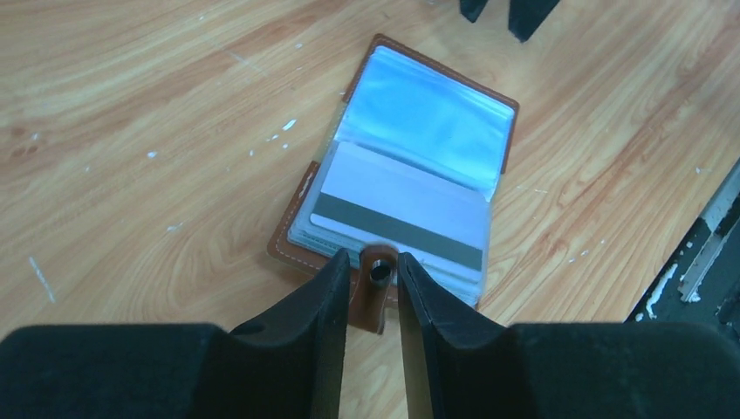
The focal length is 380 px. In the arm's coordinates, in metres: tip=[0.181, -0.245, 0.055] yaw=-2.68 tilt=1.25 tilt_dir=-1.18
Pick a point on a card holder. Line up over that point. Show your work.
Card holder: pixel (404, 170)
Spot straight below the gripper: (367, 268)
Gap right in the image ≈ 0.021 m
Gap up in the image ≈ 0.058 m
Image right, in the arm's axes = (cos(yaw), sin(yaw)) = (cos(-2.68), sin(-2.68)) = (-0.895, -0.445)
Image up, in the arm's axes = (-sin(yaw), cos(yaw)) = (0.445, -0.895)
Move = gap right × image right + gap up × image up = 0.021 × (-0.895, -0.445) + 0.058 × (0.445, -0.895) = (0.007, -0.061) m
Goal = tip + move = (0.181, -0.245) + (0.007, -0.061) = (0.188, -0.306) m
Distance to move = √(0.007² + (-0.061)²) = 0.061 m
Already lined up (within 0.02 m)? 0.061 ≥ 0.02, so no
